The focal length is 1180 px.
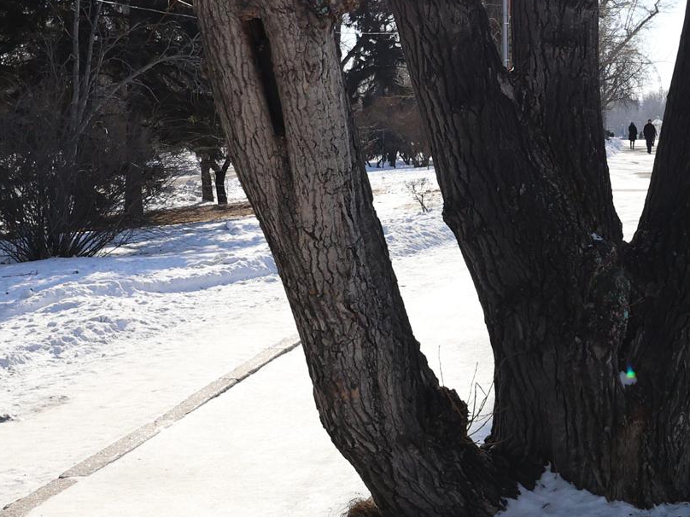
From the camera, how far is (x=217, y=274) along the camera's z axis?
14.8m

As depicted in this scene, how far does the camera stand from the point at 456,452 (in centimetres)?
497

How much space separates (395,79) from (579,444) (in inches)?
1616

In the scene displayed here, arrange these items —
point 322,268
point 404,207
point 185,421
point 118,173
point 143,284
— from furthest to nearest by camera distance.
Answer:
point 404,207
point 118,173
point 143,284
point 185,421
point 322,268

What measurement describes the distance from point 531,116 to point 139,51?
62.9 ft

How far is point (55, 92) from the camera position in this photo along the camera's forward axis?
814 inches

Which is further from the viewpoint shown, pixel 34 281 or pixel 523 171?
pixel 34 281

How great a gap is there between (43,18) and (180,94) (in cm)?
293

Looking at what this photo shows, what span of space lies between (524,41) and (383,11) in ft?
121

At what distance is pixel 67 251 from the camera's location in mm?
18616

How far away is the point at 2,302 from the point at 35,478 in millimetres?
6384

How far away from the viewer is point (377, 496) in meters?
5.04

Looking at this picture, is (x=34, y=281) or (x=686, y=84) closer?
(x=686, y=84)

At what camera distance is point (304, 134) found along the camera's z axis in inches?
171

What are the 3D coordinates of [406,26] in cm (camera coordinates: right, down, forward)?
(26, -97, 488)

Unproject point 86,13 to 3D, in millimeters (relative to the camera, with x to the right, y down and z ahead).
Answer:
(-4756, -4598, 22578)

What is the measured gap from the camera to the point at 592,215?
4.95 metres

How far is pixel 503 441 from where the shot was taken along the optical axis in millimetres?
5297

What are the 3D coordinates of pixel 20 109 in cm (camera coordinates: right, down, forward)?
(-502, -237, 1927)

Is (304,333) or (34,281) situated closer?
(304,333)

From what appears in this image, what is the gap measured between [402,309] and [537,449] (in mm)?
928

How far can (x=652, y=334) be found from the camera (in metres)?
4.89

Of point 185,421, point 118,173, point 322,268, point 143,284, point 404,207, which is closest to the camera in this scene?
point 322,268
